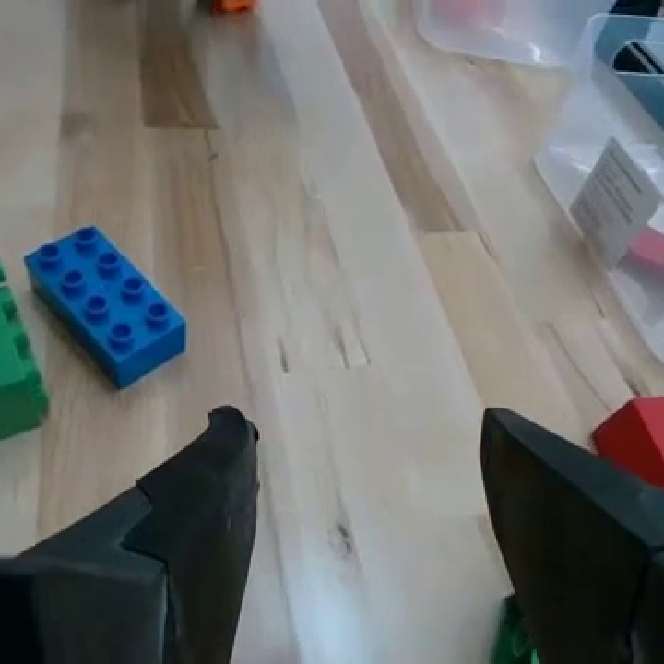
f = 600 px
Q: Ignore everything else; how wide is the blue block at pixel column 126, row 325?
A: Probably around 3.4 centimetres.
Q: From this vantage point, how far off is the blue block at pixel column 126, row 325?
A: The blue block at pixel column 126, row 325 sits about 22.2 centimetres away.
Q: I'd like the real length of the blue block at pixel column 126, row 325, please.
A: I'd put the blue block at pixel column 126, row 325 at 6.5 centimetres.
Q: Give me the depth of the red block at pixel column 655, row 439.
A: Maybe 22.4 centimetres.
